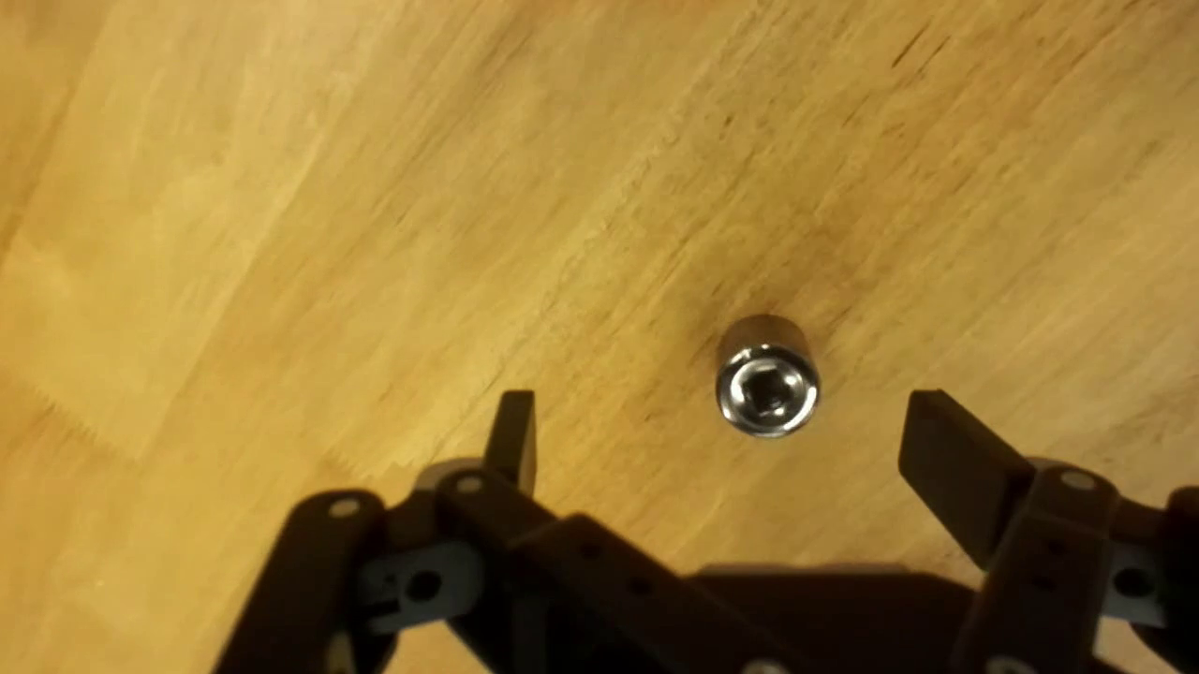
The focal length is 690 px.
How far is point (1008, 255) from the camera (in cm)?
19.2
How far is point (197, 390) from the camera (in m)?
0.256
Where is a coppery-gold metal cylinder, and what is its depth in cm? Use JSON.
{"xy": [768, 384], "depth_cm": 19.0}
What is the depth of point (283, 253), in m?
0.232
